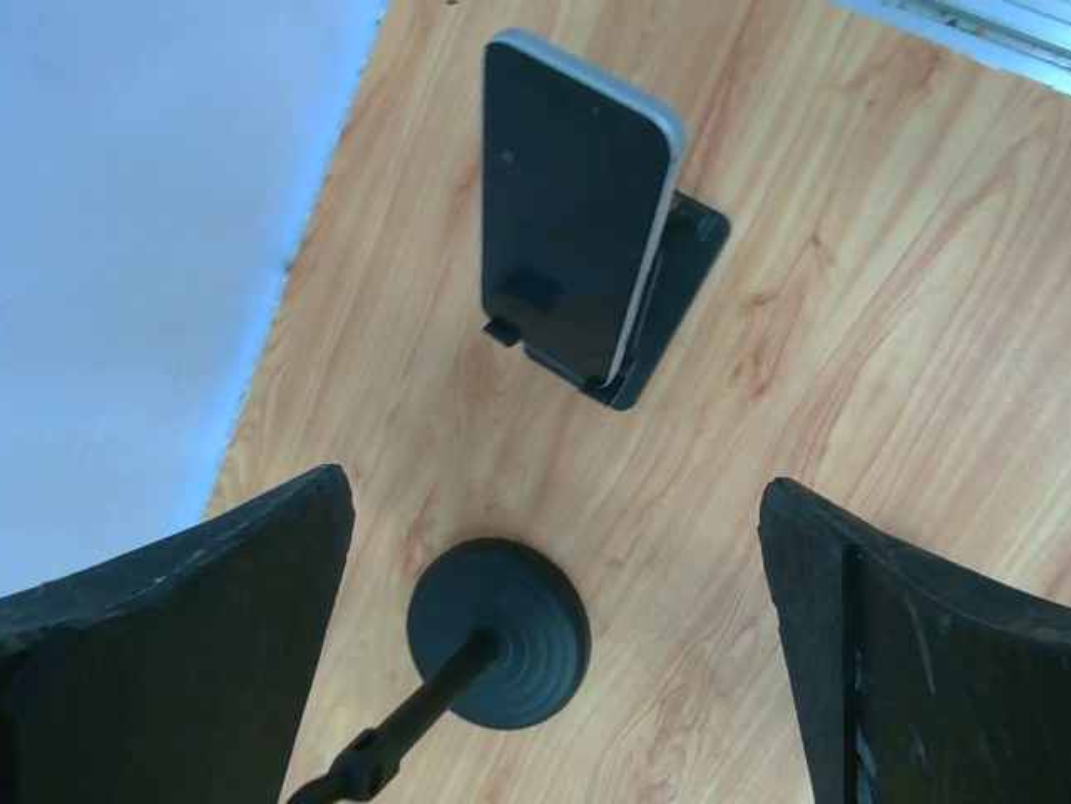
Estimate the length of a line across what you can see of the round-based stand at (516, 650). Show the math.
True size ≈ 10.9 cm
Edge pixels: (431, 564), (567, 701)
Apparent size = √((567 - 431)² + (701 - 564)²) = 193 px
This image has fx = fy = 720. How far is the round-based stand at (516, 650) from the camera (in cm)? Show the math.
Depth = focal length × true size / apparent size = 720 × 10.9 / 193 = 40.7 cm
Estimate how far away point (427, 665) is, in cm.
42.4
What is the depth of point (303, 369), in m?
0.45
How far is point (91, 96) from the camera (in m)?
0.30
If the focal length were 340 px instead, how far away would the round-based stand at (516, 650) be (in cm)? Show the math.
Depth = focal length × true size / apparent size = 340 × 10.9 / 193 = 19.2 cm
